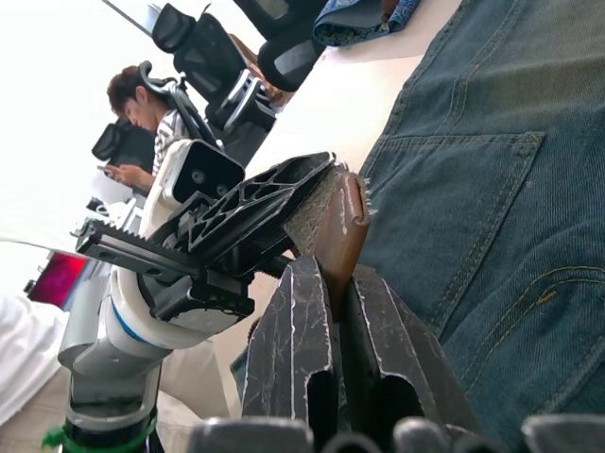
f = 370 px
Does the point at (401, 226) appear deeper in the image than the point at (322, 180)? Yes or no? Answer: Yes.
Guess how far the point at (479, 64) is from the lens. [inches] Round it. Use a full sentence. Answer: From the viewpoint of this photo, the point at (479, 64) is 12 inches away.
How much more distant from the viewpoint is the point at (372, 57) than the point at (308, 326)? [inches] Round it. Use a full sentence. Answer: Depth-wise, the point at (372, 57) exceeds the point at (308, 326) by 16 inches.
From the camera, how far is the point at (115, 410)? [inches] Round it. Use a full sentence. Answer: The camera sees the point at (115, 410) at a depth of 9 inches.
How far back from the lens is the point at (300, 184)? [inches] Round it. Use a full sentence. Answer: The camera is separated from the point at (300, 184) by 6 inches.
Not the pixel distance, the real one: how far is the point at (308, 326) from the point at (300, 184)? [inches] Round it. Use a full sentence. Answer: In the real scene, the point at (308, 326) and the point at (300, 184) are separated by 3 inches, point to point.
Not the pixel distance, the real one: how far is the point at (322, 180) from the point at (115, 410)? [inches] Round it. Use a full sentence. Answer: The actual distance between the point at (322, 180) and the point at (115, 410) is close to 8 inches.
